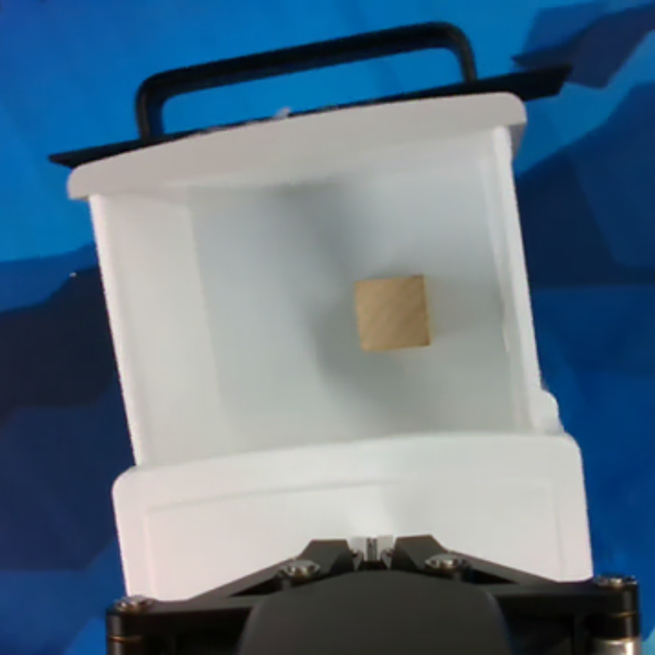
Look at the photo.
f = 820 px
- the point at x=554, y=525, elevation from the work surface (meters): 0.201
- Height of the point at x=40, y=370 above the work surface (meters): 0.000
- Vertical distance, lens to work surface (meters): 0.481
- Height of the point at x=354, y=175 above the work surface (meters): 0.109
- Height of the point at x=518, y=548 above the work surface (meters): 0.201
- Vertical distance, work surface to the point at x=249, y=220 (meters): 0.106
